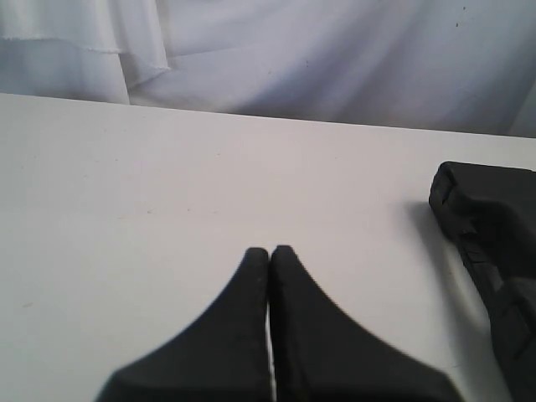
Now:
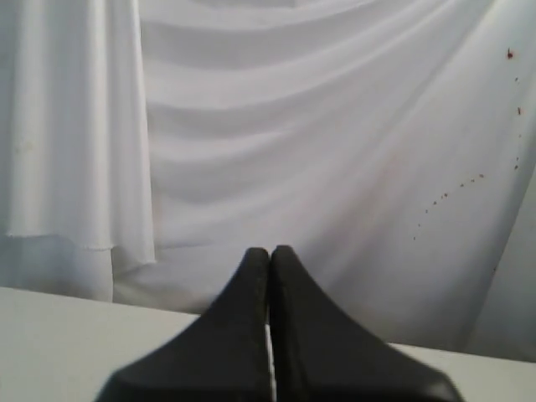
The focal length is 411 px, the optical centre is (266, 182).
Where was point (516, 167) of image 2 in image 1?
out of view
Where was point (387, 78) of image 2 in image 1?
out of view
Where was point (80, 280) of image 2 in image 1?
[93, 90]
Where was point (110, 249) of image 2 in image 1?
[118, 54]
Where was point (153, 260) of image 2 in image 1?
[167, 67]
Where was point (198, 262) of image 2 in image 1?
[215, 69]
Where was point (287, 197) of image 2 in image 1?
out of view
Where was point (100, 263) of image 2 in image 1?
[110, 69]
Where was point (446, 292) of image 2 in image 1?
[488, 88]
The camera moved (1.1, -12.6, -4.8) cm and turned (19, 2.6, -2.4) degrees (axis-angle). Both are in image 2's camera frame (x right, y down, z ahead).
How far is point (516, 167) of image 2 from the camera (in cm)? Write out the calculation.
In image 1: out of view, so can't triangulate
Depth: about 84.2 cm
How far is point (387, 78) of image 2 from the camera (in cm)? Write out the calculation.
In image 1: out of view, so can't triangulate
Depth: about 80.8 cm
